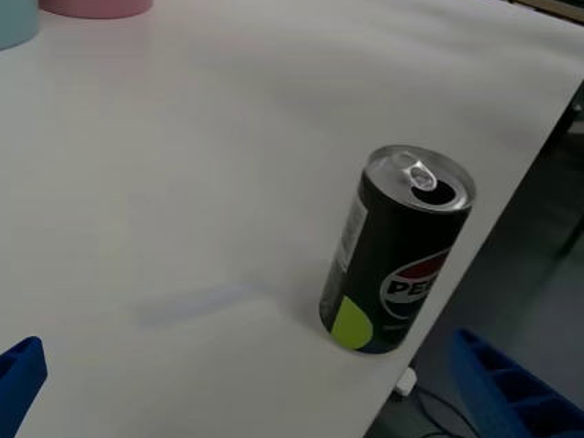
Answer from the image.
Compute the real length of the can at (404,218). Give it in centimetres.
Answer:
11.1 cm
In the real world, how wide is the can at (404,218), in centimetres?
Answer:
4.8 cm
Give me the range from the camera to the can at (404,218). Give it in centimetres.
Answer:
23.7 cm
